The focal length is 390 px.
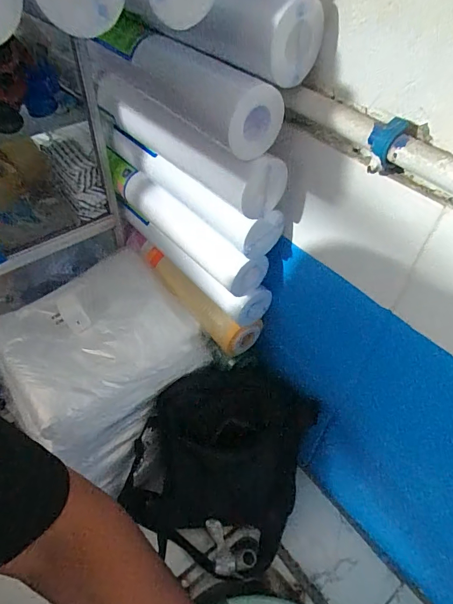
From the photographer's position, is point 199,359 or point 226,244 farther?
point 199,359

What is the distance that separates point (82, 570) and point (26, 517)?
6.5 cm

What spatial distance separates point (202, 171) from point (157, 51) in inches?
4.58

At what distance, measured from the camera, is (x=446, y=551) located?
0.527 m

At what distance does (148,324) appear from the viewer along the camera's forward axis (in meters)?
0.546

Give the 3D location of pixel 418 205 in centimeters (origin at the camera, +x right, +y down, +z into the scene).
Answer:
(15.2, -7.6, 31.1)

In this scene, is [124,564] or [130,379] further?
[130,379]

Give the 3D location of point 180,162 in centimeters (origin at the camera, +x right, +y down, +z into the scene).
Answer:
(-5.0, -15.2, 43.0)

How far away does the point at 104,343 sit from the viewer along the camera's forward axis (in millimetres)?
538

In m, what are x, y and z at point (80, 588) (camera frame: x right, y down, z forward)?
(-0.122, 0.241, 0.330)

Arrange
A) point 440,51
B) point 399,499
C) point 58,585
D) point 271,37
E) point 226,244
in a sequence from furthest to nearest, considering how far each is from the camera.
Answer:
point 399,499
point 226,244
point 58,585
point 271,37
point 440,51

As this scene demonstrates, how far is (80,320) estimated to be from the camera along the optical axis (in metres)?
0.560

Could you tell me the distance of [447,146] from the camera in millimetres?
278

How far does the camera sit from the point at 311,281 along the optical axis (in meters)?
0.464

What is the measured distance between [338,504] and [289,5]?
25.44 inches

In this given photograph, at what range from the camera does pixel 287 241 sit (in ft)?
1.454

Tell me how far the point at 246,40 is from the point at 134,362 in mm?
386

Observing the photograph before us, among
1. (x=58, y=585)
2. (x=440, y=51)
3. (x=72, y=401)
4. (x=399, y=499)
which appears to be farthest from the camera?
(x=399, y=499)

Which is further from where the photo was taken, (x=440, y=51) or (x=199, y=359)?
(x=199, y=359)

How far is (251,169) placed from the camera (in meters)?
0.349

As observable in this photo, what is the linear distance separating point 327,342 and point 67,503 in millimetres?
348

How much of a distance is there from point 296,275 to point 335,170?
0.149 metres

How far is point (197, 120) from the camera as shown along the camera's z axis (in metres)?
0.356
